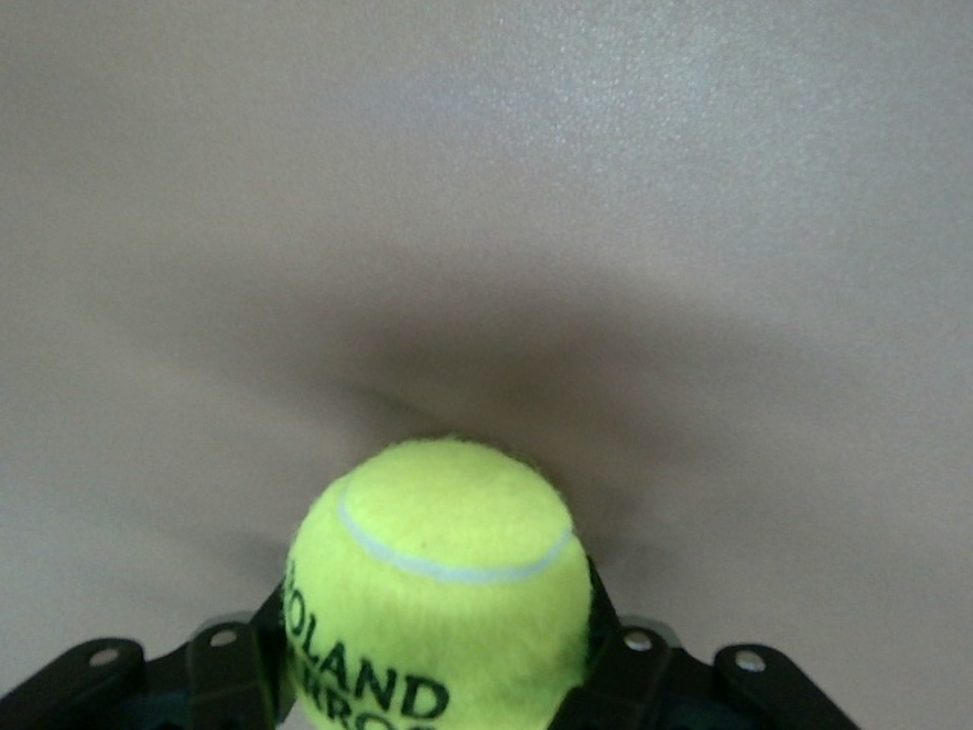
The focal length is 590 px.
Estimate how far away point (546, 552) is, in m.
0.116
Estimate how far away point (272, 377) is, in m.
0.154
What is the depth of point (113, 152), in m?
0.144
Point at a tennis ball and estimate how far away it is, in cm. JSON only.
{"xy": [437, 584], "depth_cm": 10.6}
